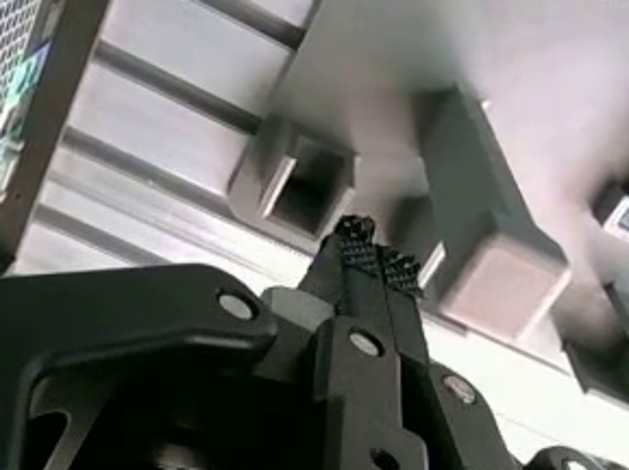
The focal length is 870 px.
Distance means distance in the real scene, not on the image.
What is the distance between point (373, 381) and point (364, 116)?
10.20 inches

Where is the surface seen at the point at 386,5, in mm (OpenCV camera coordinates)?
(27, -87, 344)

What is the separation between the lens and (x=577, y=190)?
0.373 metres

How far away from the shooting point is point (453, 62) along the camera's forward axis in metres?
0.351

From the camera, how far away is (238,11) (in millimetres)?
351

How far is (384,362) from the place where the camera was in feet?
0.390

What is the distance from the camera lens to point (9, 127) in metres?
0.331

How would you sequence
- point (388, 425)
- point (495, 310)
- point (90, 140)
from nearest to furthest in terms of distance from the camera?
point (388, 425), point (495, 310), point (90, 140)

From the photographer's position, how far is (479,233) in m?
0.233

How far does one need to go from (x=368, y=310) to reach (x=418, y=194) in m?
0.242

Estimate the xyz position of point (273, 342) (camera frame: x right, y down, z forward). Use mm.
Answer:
(-6, 15, 116)

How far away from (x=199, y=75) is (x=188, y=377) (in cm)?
27.0

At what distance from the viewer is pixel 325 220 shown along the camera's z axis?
341 mm

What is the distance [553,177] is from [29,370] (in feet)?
1.040

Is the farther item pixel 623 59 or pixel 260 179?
pixel 260 179

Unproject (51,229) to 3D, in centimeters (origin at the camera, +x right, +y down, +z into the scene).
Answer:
(-11.9, -0.2, 39.1)

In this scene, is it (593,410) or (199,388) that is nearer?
(199,388)

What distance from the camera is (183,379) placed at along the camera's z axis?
10.5 centimetres

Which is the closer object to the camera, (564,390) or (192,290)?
(192,290)

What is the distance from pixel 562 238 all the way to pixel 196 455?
29.9cm

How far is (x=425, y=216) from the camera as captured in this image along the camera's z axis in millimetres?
372

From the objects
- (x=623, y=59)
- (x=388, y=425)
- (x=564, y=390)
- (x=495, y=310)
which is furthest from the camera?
(x=564, y=390)

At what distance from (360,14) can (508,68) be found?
2.45 inches
